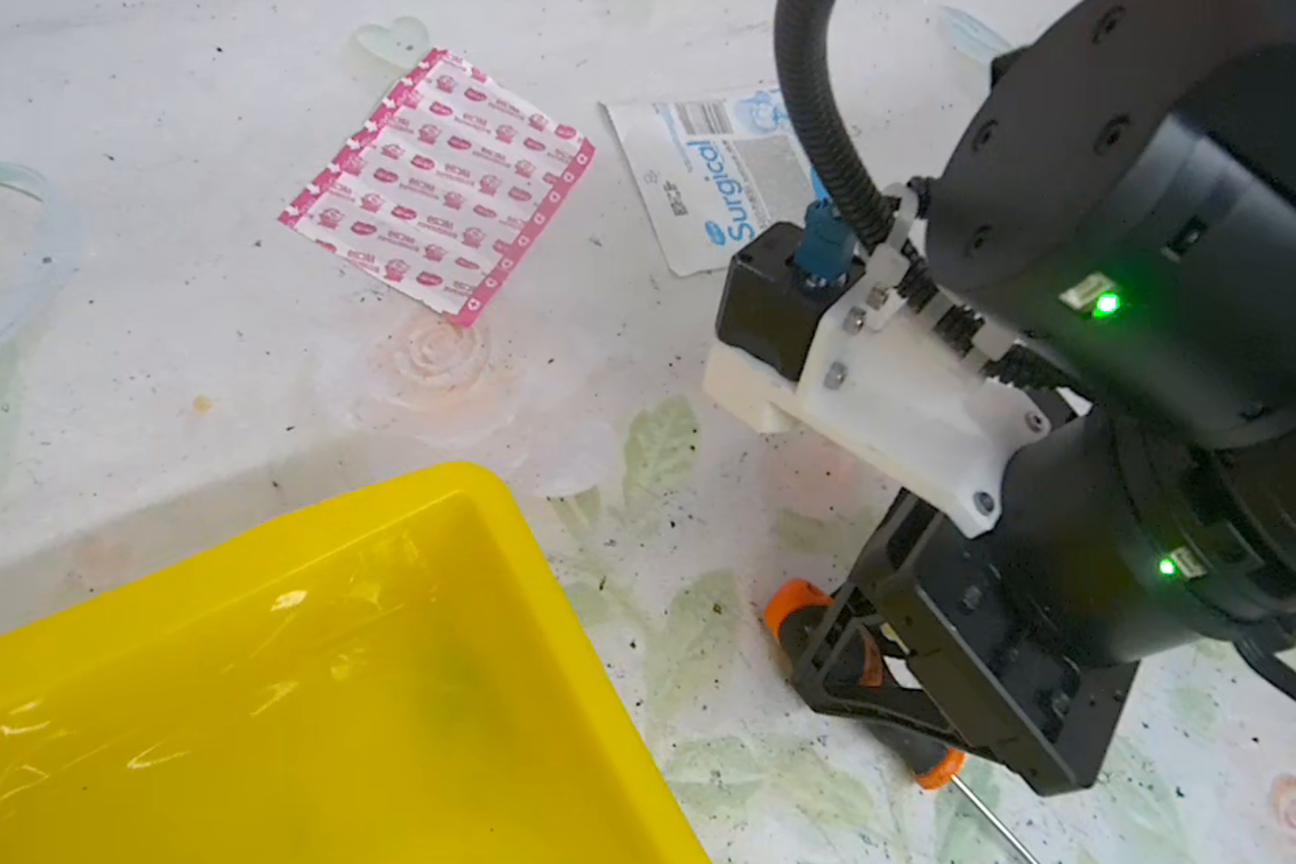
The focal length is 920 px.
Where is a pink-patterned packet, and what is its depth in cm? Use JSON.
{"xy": [439, 190], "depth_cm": 38.4}
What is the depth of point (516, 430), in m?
0.34
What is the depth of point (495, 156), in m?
0.40
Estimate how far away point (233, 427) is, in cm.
31.8
